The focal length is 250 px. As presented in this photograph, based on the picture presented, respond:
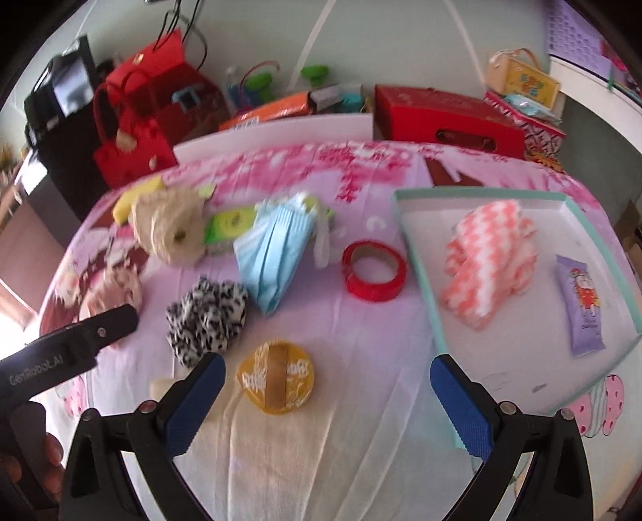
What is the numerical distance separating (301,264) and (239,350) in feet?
0.303

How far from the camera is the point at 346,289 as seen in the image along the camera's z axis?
0.200 meters

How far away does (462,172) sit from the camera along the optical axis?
28.8 cm

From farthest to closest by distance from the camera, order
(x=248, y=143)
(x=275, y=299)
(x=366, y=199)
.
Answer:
(x=248, y=143)
(x=366, y=199)
(x=275, y=299)

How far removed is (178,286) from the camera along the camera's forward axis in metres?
0.219

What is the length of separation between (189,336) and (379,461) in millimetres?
158

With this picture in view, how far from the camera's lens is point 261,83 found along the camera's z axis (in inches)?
18.19

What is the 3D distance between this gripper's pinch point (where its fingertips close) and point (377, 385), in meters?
0.055

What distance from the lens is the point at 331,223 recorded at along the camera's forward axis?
0.240m

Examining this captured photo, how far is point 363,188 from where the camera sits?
0.277 m

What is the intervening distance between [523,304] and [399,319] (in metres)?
0.121

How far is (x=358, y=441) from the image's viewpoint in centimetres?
13.5

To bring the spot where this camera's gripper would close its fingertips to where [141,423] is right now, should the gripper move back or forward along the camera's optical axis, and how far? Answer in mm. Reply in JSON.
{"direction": "back", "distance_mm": 78}

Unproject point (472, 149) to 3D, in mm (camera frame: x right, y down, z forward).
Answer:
(309, -280, 394)

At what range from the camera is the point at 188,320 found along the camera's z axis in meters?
0.159

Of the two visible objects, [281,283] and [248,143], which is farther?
[248,143]

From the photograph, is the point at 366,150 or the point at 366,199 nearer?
the point at 366,199

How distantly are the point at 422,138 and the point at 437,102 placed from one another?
0.120 meters

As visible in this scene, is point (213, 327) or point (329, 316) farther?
point (329, 316)

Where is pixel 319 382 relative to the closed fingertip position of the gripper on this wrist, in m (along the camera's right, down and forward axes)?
(-0.005, 0.032, 0.031)

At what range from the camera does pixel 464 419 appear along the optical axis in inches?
2.74

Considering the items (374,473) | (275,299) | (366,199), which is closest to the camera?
(374,473)

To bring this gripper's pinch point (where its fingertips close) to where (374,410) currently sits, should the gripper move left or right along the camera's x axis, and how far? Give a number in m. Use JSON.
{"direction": "right", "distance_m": 0.031}

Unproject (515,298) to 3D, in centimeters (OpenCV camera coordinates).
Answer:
(16.9, 1.4, 17.3)

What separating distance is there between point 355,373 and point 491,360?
0.348 feet

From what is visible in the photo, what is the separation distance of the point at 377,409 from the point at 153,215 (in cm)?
26.6

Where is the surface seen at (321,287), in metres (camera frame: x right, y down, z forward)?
(-0.003, 0.004, 0.204)
